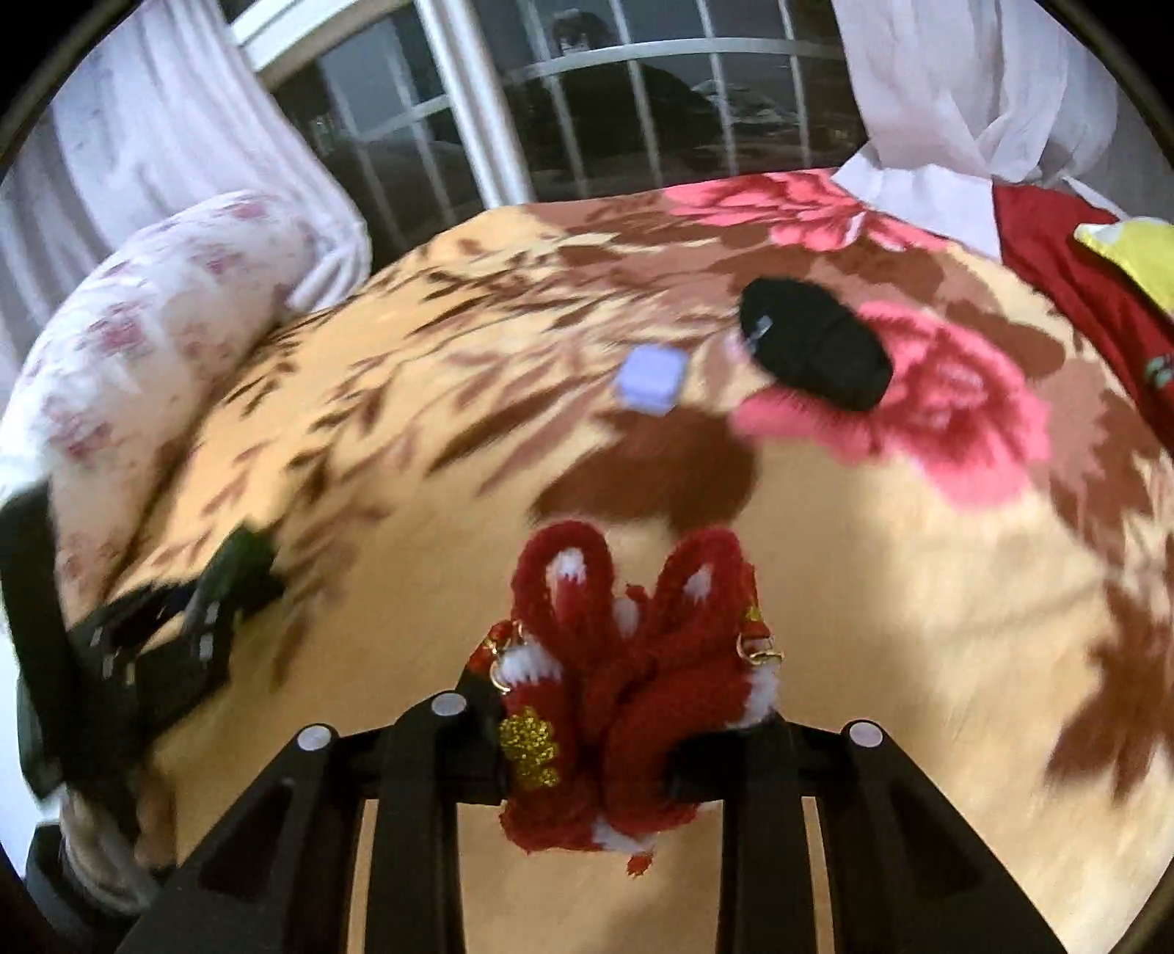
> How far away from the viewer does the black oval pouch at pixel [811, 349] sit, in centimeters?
17.9 cm
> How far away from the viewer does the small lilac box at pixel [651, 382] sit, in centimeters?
21.8 cm
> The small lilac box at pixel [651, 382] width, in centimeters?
3.3 cm
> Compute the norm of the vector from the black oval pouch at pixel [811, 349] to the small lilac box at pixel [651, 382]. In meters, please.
0.081 m
